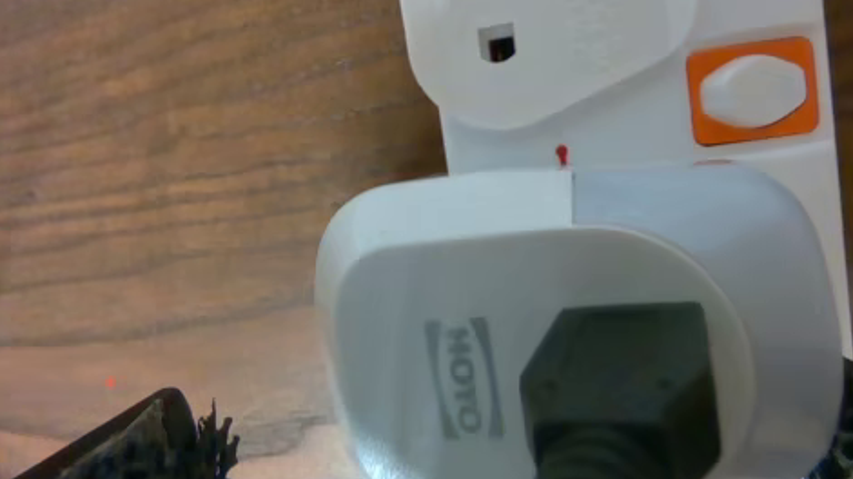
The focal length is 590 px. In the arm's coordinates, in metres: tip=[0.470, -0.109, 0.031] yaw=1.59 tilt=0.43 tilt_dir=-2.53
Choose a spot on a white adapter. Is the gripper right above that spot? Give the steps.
White adapter: pixel (610, 0)
Spot straight below the gripper: (468, 421)
Error right in the picture ≈ 0.020 m
Error up in the picture ≈ 0.068 m
Picture right, in the arm's axes = (cos(yaw), sin(yaw)) = (cos(1.59), sin(1.59)) = (-0.019, 1.000)
Picture up, in the arm's axes = (-sin(yaw), cos(yaw)) = (-1.000, -0.019)
Move = error right × picture right + error up × picture up = 0.020 × (-0.019, 1.000) + 0.068 × (-1.000, -0.019) = (-0.068, 0.019) m
Target = tip + move = (0.470, -0.109) + (-0.068, 0.019) = (0.402, -0.090) m
Length of the move = √((-0.068)² + 0.019²) = 0.071 m
Lined up (within 0.02 m)? 0.071 ≥ 0.02, so no
